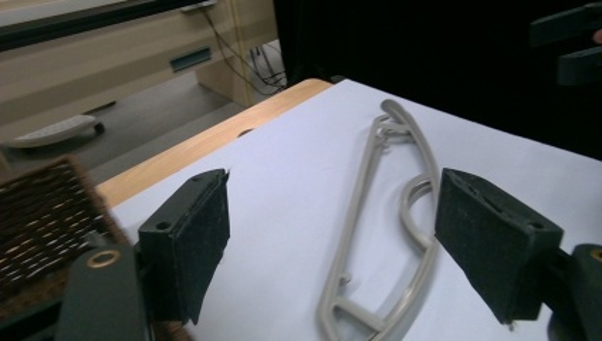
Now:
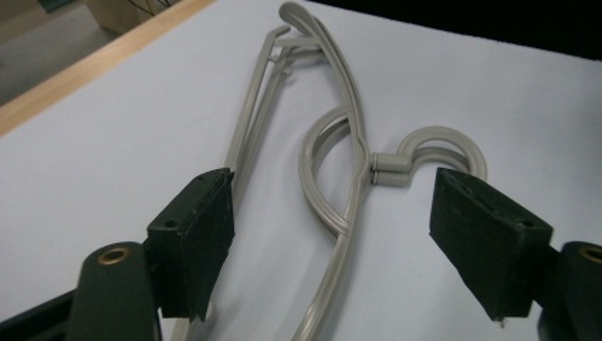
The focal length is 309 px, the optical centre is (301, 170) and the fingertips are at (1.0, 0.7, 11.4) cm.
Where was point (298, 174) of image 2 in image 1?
[398, 209]
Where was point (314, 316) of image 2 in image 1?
[410, 295]
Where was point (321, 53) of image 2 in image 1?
[409, 135]
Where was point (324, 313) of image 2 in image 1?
[416, 295]
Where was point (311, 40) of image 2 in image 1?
[403, 126]
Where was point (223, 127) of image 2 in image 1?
[341, 176]
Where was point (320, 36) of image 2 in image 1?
[410, 124]
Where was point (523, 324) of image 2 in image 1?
[532, 328]
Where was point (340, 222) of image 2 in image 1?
[426, 240]
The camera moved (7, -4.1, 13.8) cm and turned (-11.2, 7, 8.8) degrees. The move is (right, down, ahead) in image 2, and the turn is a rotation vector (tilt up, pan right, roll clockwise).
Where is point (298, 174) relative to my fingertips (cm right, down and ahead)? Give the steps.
In image 1: (398, 209)
Lens distortion: small
Without the rotation = (398, 209) rotated by (11.2, -7, -8.8) degrees = (358, 136)
Parallax in x = 358 - 298 = 60 px
Pixels from centre = 358 - 301 = 57 px
Depth = (focal length * move right - pixels from centre * move ahead) / parallax = (309 * 7 - 57 * 13.8) / 60 = (2163 - 786.6) / 60 = 1376.4 / 60 = 22.9 cm
Right of the camera = (x - centre x) * depth / focal length = (298 - 301) * 22.9 / 309 = -0.2 cm
Down from the camera = (y - centre y) * depth / focal length = (174 - 170) * 22.9 / 309 = 0.3 cm
From the fingertips = (right, down, depth) - fingertips = (-0.2, 0.3, 22.9) - (1.0, 0.7, 11.4) = (-1.2, -0.4, 11.5) cm
Between the fingers? no
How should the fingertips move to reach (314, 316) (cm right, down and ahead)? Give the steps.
In image 1: (410, 295)
Lens distortion: small
Without the rotation = (410, 295) rotated by (11.2, -7, -8.8) degrees = (377, 213)
Parallax in y = 213 - 316 = -103 px
Pixels from centre = 213 - 170 = 43 px
Depth = (focal length * move down - pixels from centre * move ahead) / parallax = (309 * (-4.1) - 43 * 13.8) / (-103) = (-1266.9 - 593.4) / (-103) = -1860.3 / (-103) = 18.1 cm
Right of the camera = (x - centre x) * depth / focal length = (314 - 301) * 18.1 / 309 = 0.8 cm
Down from the camera = (y - centre y) * depth / focal length = (316 - 170) * 18.1 / 309 = 8.6 cm
From the fingertips = (right, down, depth) - fingertips = (0.8, 8.6, 18.1) - (1.0, 0.7, 11.4) = (-0.2, 7.9, 6.7) cm
Between the fingers? no
